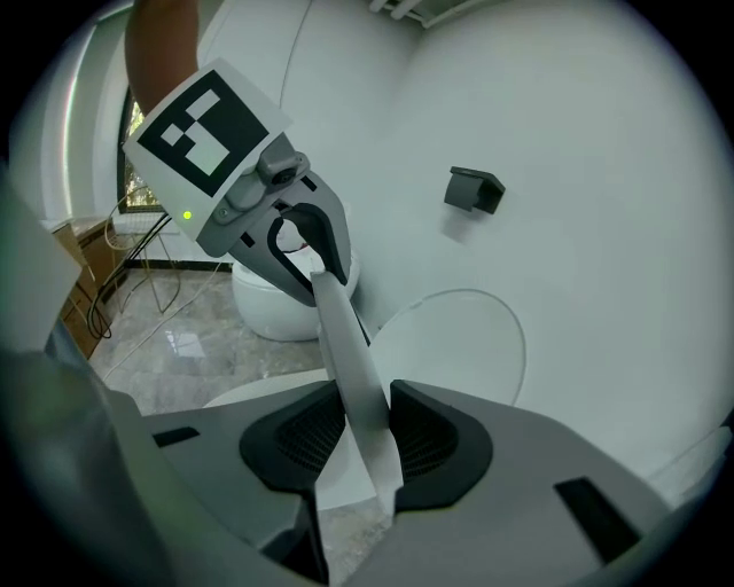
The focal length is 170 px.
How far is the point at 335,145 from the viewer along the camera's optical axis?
1.032 meters

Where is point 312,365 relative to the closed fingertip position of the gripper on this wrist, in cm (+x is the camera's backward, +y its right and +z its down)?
(-82.2, -31.6, 34.1)

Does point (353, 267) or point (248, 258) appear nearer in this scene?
point (248, 258)

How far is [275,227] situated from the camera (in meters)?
0.120

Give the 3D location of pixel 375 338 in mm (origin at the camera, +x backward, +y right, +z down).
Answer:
(-482, 19, 120)

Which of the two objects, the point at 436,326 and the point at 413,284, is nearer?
the point at 436,326

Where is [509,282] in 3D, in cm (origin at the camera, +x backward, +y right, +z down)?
(-43.4, 42.3, -4.2)

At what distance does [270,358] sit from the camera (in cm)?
86.2

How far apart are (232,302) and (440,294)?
1350 millimetres

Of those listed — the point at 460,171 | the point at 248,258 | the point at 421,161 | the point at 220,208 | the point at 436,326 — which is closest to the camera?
the point at 220,208

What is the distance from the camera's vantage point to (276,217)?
0.380ft

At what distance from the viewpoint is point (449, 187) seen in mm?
506

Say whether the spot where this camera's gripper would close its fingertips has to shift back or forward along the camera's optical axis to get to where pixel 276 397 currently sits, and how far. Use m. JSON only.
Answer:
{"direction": "back", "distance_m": 0.036}

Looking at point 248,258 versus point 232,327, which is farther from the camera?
point 232,327

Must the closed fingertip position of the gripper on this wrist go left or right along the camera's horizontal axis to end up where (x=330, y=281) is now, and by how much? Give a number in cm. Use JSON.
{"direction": "left", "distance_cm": 2.7}

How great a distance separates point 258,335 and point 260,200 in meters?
1.084

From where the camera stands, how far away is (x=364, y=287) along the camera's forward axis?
4.011ft

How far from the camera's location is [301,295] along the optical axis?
152 millimetres

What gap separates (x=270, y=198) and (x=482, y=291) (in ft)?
1.125

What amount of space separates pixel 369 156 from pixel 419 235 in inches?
36.22

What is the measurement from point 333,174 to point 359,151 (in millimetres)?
276

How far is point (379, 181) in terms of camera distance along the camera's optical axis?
1.060m

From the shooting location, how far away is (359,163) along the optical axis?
1164 millimetres

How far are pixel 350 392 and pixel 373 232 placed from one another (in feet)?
3.728

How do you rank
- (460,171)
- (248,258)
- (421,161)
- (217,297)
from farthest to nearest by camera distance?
(217,297)
(421,161)
(460,171)
(248,258)

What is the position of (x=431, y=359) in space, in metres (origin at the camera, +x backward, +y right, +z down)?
(-0.350, 0.137, 0.136)

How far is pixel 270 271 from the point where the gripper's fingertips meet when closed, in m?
0.106
